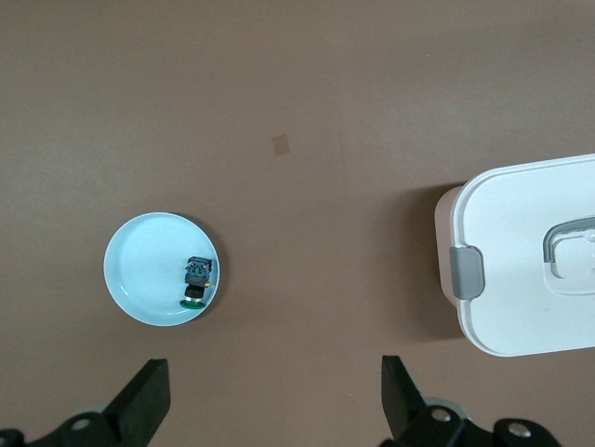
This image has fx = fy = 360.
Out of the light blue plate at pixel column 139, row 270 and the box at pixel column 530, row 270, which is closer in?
the box
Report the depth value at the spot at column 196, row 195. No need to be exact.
around 576 millimeters
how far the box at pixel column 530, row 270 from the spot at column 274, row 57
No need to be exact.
around 463 millimeters
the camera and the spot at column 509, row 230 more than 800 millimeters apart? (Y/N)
N
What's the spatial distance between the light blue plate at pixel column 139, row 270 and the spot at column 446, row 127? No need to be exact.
around 543 millimeters
